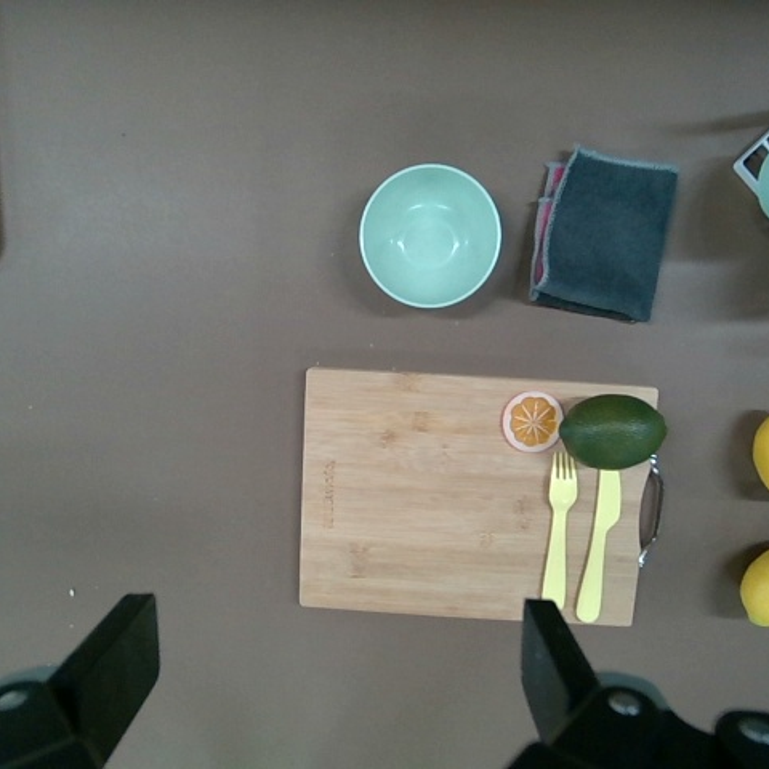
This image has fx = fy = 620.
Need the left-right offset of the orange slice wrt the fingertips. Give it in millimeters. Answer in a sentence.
Seen from the wrist camera, the orange slice is offset from the fingertips by 149 mm to the right.
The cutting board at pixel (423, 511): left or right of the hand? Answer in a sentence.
With the gripper as reference, the cutting board at pixel (423, 511) sits to the right.
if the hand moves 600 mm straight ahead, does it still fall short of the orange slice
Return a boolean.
False
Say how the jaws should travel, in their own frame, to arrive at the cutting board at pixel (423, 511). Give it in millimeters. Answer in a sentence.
In the end effector's own frame, reaching the cutting board at pixel (423, 511) takes a move of 50 mm to the right, 110 mm down and 424 mm forward.
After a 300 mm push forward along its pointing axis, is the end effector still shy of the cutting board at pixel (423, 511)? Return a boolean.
True
